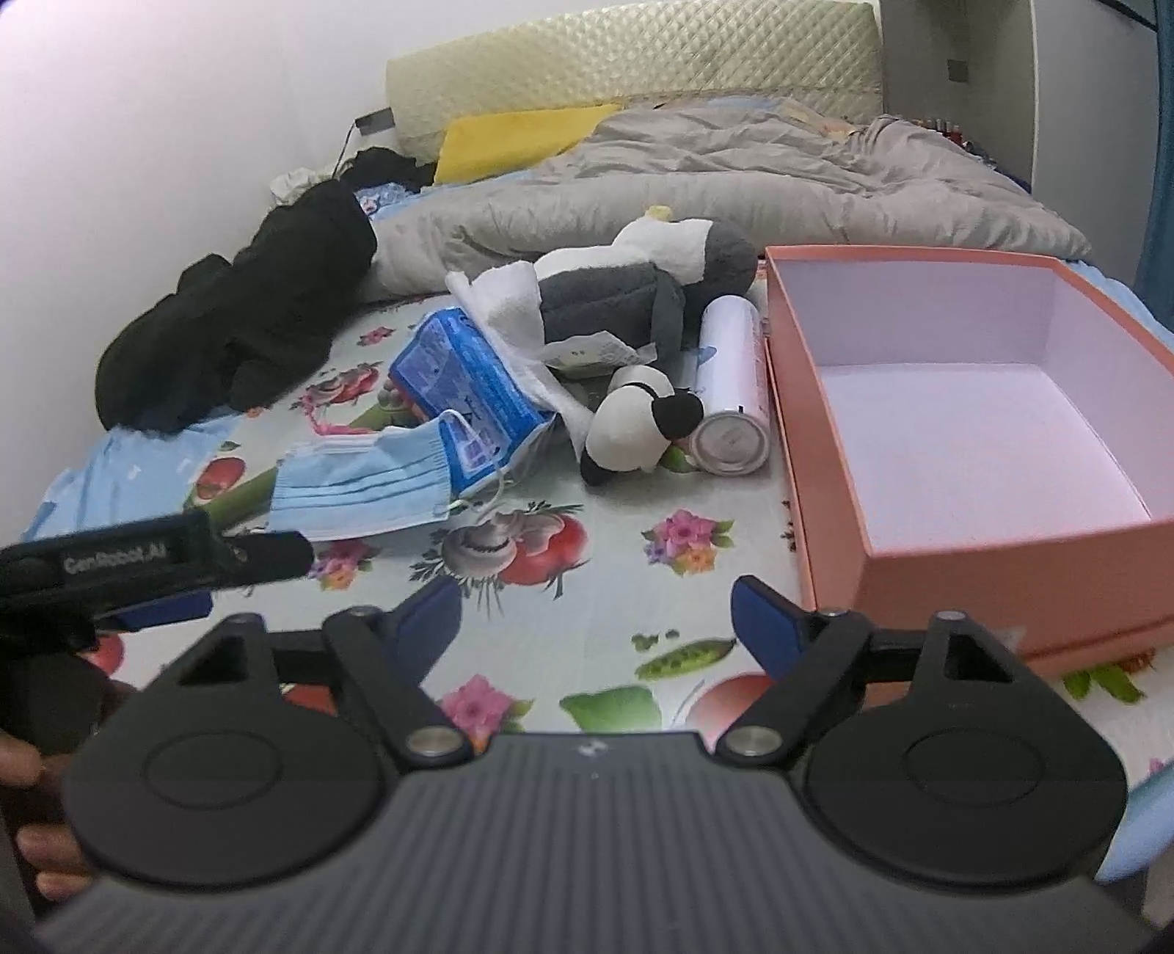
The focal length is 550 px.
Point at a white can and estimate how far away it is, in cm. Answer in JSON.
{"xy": [731, 442], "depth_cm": 37.9}
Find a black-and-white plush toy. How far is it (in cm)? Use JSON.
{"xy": [642, 415], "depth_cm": 36.2}
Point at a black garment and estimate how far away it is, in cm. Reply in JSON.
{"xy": [246, 329], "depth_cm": 59.9}
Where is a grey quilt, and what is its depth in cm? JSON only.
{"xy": [752, 183], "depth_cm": 67.0}
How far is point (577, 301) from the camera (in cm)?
43.6
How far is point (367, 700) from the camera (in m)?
0.069
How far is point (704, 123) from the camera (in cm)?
99.6
